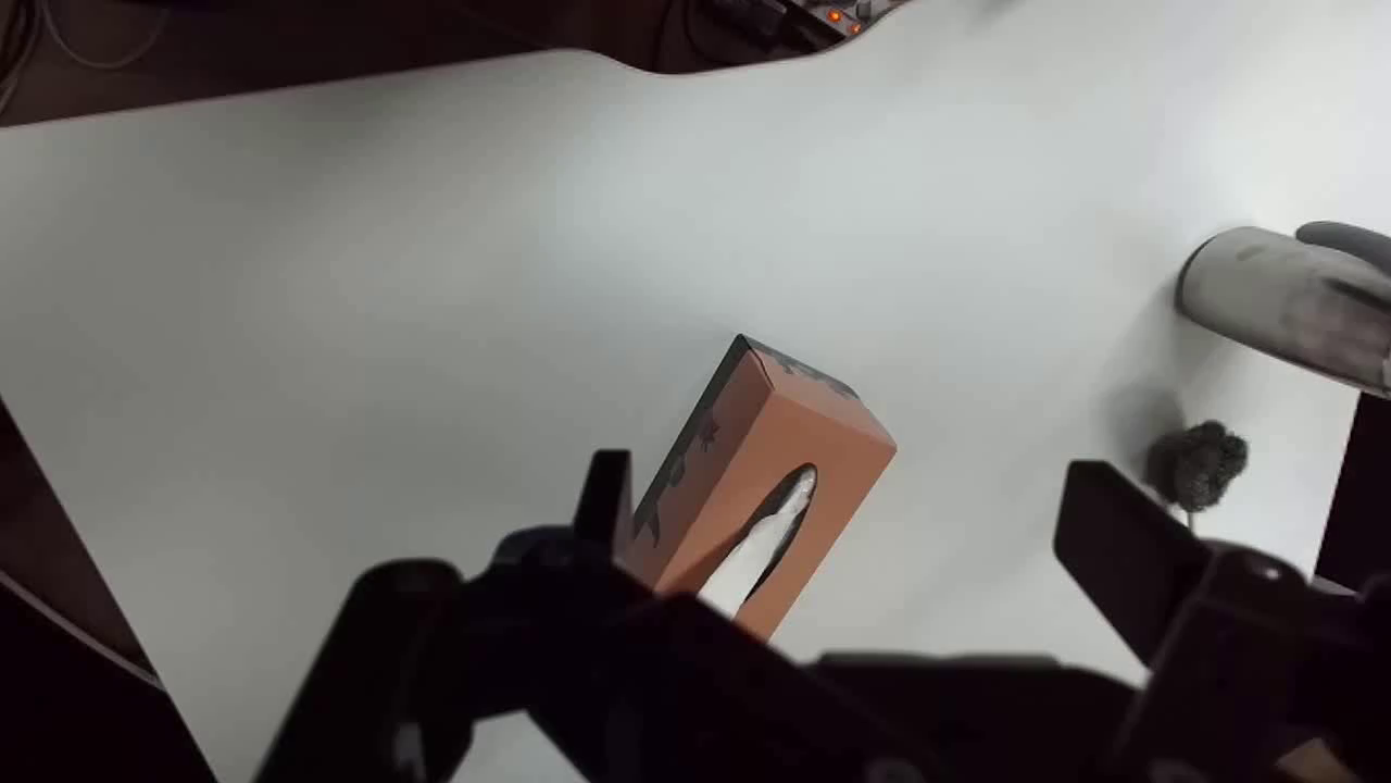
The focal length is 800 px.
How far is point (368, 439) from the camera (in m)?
0.662
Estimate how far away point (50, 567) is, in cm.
139.2
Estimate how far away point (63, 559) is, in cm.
139.2
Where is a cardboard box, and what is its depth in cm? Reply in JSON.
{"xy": [779, 420], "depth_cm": 57.9}
